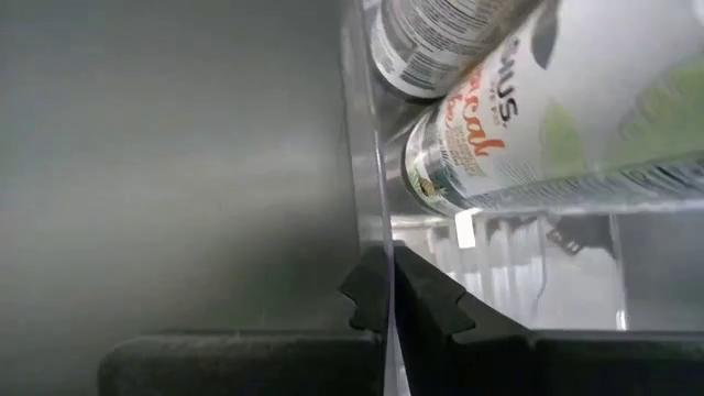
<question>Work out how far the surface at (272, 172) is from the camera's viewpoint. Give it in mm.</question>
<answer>184</answer>
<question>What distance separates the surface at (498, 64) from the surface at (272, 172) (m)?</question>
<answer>0.120</answer>
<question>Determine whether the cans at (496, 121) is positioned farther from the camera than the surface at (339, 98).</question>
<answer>no</answer>
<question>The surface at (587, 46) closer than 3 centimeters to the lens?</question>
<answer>no</answer>
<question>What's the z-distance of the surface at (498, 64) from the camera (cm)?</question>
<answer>10.2</answer>
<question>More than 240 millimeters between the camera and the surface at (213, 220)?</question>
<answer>no</answer>
